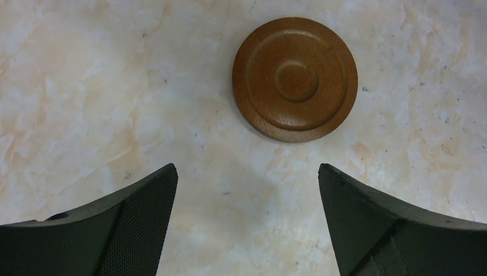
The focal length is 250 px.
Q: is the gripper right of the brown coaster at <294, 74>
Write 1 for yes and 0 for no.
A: 0
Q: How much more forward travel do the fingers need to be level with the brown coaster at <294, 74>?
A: 10.1 centimeters
